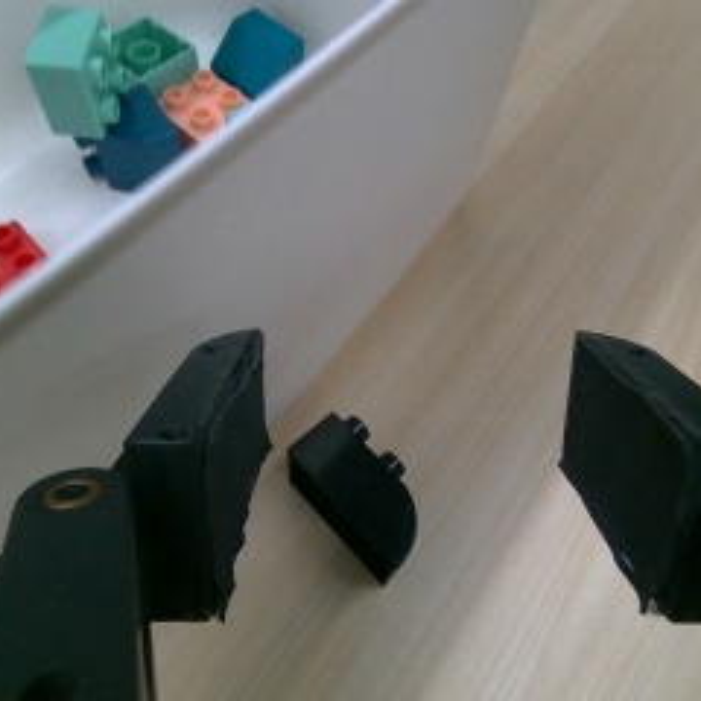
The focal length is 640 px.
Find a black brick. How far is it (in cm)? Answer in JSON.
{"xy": [357, 492], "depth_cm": 18.6}
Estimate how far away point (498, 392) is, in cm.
24.0
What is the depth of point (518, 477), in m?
0.224
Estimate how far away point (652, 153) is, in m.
0.310
